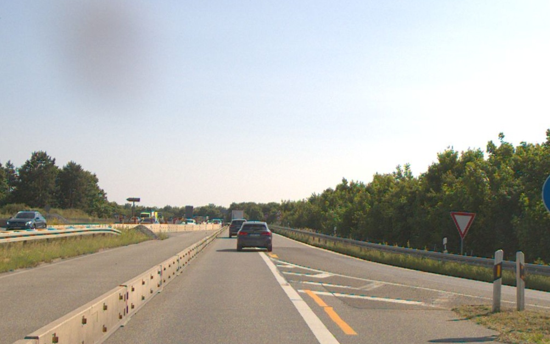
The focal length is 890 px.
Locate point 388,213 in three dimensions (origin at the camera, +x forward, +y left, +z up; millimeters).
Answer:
(58481, -7472, -2599)

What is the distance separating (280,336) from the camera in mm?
11711

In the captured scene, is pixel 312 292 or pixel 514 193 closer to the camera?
pixel 312 292

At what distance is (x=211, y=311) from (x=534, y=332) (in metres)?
5.27

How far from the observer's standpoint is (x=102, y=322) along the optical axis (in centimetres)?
1063

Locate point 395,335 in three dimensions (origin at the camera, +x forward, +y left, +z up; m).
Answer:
(11.90, -1.63, -2.10)

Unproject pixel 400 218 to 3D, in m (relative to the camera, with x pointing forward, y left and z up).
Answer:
(55.51, -7.83, -2.81)

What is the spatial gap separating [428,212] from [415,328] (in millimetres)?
36712

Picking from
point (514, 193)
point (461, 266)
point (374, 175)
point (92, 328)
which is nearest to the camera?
point (92, 328)

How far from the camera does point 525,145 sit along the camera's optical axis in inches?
1846

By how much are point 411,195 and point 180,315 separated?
43678mm

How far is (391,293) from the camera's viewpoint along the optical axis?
1902 cm

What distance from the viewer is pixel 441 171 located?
5239 centimetres

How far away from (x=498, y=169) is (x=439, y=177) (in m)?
8.80

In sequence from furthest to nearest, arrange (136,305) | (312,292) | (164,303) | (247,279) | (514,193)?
(514,193)
(247,279)
(312,292)
(164,303)
(136,305)

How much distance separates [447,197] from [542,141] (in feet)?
21.4

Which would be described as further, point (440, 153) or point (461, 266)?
point (440, 153)

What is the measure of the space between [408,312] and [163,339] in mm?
5312

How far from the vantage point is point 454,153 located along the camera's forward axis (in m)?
51.9

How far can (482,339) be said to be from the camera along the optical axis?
11.5 m

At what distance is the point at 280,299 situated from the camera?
17137 mm

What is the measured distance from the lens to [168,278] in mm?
19772

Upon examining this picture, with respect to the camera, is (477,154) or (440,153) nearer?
(477,154)
